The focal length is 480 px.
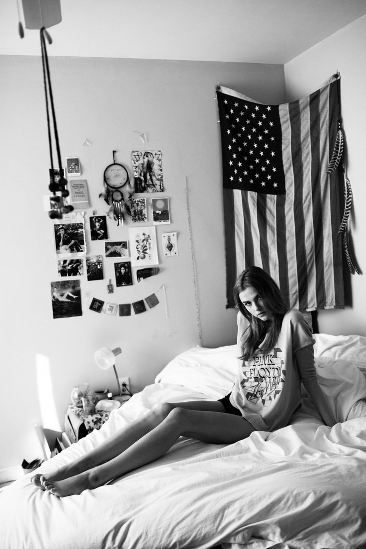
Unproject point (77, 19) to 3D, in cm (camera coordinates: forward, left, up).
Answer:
(244, 54, 131)

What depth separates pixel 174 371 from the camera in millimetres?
2889

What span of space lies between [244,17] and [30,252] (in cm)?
181

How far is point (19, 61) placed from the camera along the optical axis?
9.23 feet

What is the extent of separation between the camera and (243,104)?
322cm

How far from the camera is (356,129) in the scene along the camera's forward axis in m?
2.88

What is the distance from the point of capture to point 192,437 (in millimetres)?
1902

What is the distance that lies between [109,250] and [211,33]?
1.43 meters

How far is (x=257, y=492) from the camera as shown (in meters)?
1.45

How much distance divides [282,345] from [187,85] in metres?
1.98

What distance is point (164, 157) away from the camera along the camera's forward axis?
10.3 ft

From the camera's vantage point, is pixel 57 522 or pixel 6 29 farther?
pixel 6 29

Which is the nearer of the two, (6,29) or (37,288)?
(6,29)

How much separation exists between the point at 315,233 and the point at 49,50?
2.00 metres

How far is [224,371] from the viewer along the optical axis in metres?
2.67

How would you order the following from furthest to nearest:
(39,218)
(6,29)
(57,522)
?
(39,218) > (6,29) > (57,522)

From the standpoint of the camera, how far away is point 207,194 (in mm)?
3256

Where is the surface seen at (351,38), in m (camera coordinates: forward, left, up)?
(2.82, -1.00, 1.40)

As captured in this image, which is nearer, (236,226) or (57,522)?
(57,522)

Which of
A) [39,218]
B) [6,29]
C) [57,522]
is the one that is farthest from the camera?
[39,218]

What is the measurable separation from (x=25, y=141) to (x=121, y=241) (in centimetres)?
82

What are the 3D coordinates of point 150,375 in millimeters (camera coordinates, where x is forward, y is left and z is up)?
(3131, 214, -663)

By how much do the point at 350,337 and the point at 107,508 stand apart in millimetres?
1732
